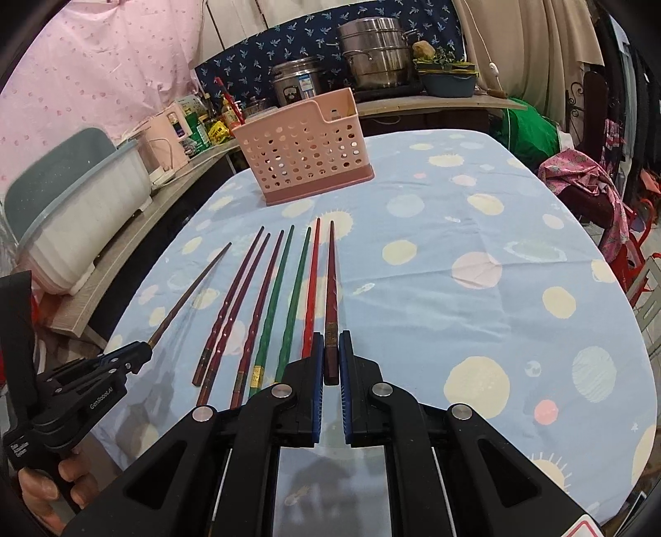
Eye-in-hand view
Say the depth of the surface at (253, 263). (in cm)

roughly 30.6 cm

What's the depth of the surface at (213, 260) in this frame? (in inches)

roughly 13.3 in

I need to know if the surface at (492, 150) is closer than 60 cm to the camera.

yes

